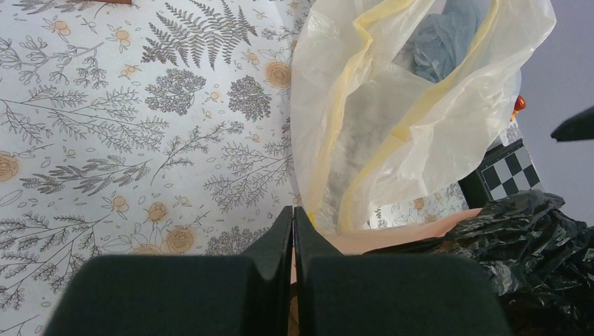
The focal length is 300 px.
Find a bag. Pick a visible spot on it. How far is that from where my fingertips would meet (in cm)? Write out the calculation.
Where the fingertips would meet: pixel (294, 209), depth ≈ 14.9 cm
Bag: pixel (394, 132), depth ≈ 41.7 cm
Forward = object depth − fingertip depth = 41.7 − 14.9 = 26.8 cm
Right of the fingertips ≈ 13.5 cm
Down from the fingertips ≈ -7.2 cm
Total distance = √(forward² + right² + down²) = √(26.8² + 13.5² + (-7.2)²) = 30.9 cm
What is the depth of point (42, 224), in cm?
28.3
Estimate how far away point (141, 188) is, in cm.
32.3
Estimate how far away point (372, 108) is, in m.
0.471
